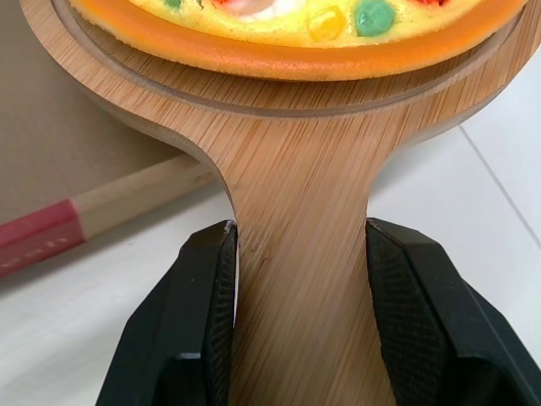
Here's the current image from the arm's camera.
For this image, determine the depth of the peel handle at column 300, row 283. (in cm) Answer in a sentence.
The range from the camera to the peel handle at column 300, row 283 is 9 cm.
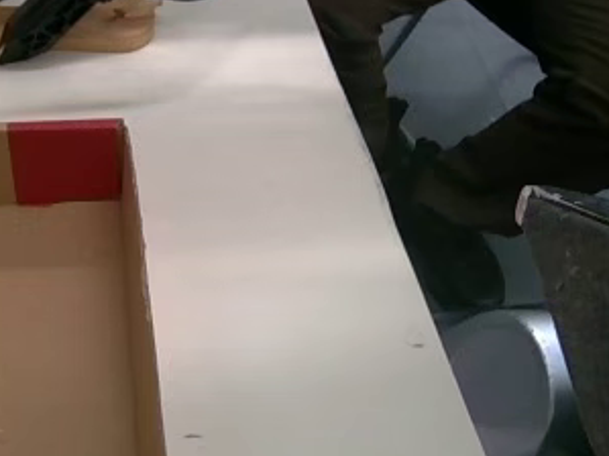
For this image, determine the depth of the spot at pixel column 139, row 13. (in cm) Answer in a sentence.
The range from the camera to the spot at pixel column 139, row 13 is 43 cm.
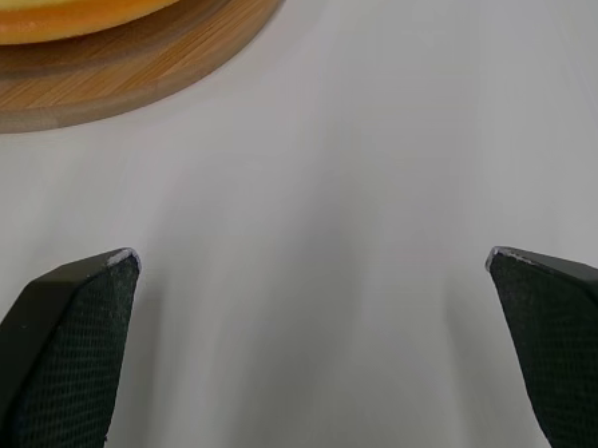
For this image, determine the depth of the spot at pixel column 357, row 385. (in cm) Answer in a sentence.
The range from the camera to the spot at pixel column 357, row 385 is 13 cm.
